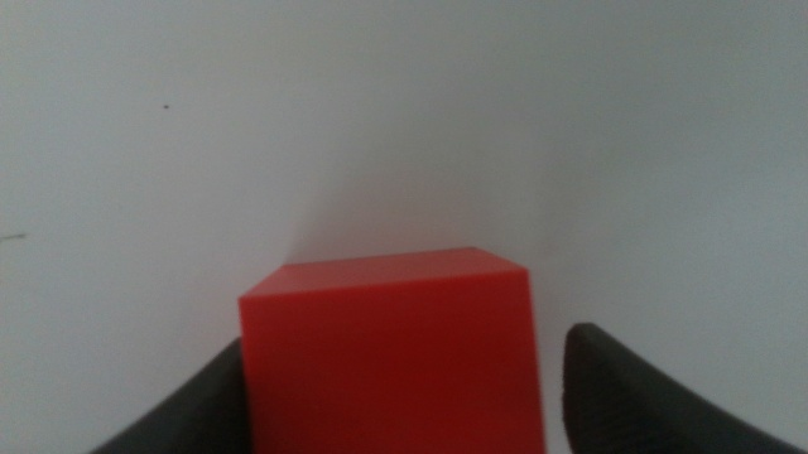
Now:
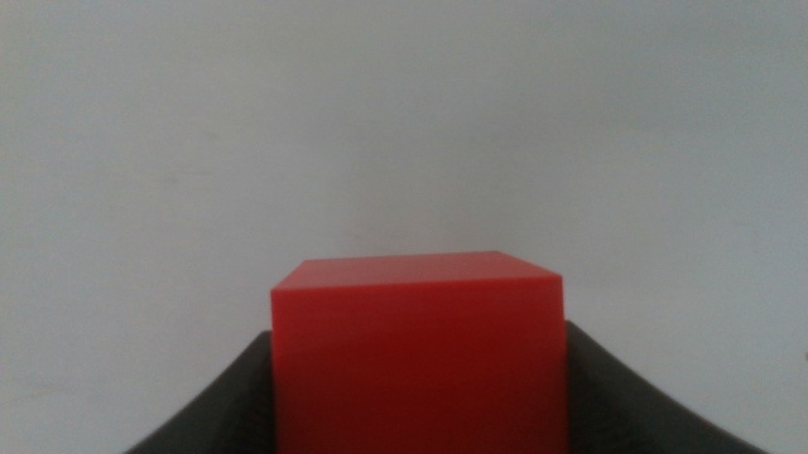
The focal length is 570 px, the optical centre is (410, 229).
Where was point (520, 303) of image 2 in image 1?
moved
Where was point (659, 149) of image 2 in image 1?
out of view
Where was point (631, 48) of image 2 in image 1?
out of view
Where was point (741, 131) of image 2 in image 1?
out of view
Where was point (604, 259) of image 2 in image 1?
out of view
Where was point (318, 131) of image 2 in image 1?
out of view
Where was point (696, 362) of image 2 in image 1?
out of view
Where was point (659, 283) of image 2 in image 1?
out of view
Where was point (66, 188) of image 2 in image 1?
out of view
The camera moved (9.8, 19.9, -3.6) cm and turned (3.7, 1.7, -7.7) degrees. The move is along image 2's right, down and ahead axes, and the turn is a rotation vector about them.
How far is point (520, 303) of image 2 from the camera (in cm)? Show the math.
Match in image 1: it moved, so can't triangulate
Estimated depth ≈ 10.5 cm
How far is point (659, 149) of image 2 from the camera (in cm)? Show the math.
Match in image 1: out of view, so can't triangulate
Estimated depth ≈ 19.9 cm
